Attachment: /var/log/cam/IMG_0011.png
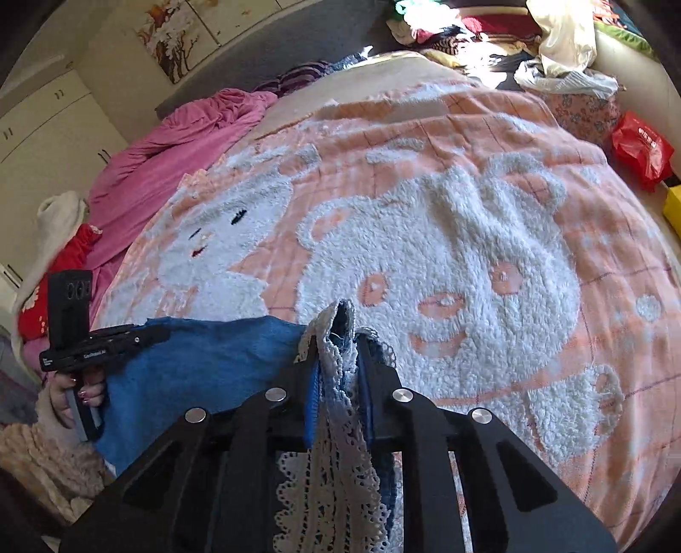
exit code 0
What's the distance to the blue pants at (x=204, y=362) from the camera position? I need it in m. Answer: 0.187 metres
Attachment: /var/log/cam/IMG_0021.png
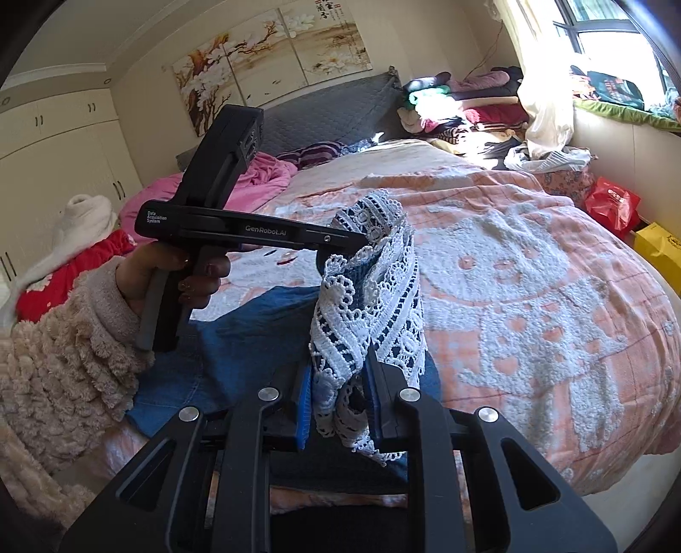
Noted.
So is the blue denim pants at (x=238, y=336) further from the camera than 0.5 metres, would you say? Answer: no
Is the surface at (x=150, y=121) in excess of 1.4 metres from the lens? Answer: yes
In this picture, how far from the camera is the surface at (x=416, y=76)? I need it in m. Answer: 1.717 metres
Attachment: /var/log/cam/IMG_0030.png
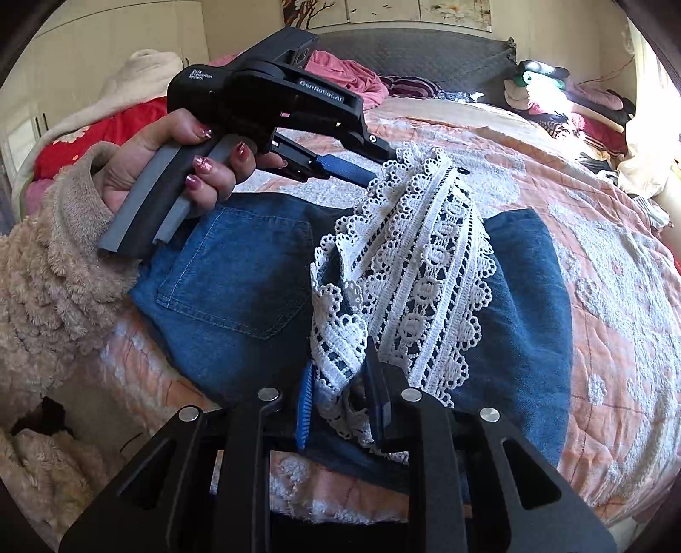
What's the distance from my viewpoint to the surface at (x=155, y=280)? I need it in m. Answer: 0.170 metres
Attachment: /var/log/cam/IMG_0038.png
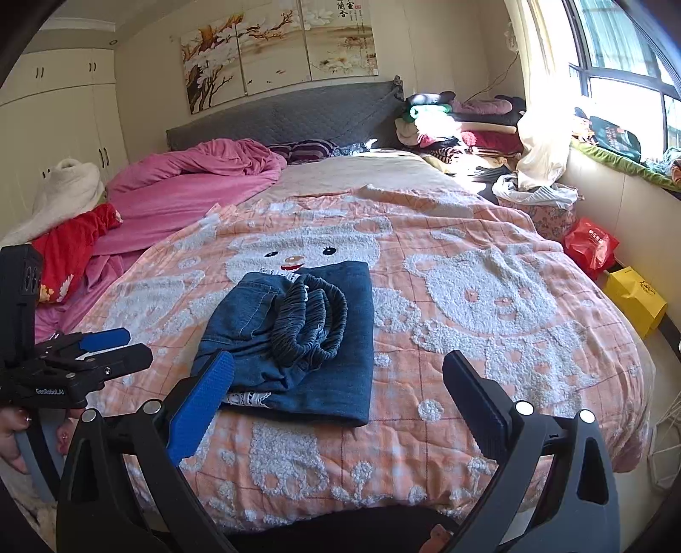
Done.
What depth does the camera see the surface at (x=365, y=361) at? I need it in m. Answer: 0.238 metres
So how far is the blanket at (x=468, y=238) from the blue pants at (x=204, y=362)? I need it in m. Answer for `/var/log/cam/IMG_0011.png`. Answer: 0.222 metres
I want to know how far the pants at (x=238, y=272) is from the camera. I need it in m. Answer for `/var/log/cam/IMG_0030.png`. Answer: 0.184 metres
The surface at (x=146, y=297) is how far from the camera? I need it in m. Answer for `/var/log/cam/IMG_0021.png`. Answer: 0.181 metres
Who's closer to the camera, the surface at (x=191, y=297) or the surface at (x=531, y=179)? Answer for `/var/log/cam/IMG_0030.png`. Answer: the surface at (x=191, y=297)
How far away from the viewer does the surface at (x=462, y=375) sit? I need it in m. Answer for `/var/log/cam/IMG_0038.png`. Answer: 0.089 metres
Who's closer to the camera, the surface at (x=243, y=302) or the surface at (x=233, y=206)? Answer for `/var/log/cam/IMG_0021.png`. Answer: the surface at (x=243, y=302)
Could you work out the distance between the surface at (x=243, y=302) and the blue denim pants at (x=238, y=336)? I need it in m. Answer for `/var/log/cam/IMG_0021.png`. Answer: 0.114 metres
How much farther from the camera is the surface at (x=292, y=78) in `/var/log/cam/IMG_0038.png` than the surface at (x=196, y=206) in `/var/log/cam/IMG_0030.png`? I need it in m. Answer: 1.608 metres
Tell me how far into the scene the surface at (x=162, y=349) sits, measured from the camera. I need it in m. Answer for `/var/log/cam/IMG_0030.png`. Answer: 0.159 metres
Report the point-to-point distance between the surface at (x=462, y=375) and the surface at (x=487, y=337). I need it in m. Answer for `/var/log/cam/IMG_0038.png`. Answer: 0.217 metres
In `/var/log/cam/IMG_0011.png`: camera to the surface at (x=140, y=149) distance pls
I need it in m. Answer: 0.643 metres
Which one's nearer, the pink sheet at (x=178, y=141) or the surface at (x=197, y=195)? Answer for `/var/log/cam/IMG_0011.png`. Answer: the surface at (x=197, y=195)
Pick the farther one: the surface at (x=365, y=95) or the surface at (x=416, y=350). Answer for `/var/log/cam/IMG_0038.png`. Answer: the surface at (x=365, y=95)
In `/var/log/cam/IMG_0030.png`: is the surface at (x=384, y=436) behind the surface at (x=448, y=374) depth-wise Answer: no
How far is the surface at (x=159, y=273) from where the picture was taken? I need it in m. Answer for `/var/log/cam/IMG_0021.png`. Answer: 0.178 metres
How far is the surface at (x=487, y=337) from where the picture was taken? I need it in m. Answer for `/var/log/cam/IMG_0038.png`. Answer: 0.263 metres
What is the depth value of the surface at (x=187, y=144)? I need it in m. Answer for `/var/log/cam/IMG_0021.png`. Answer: 2.064 metres
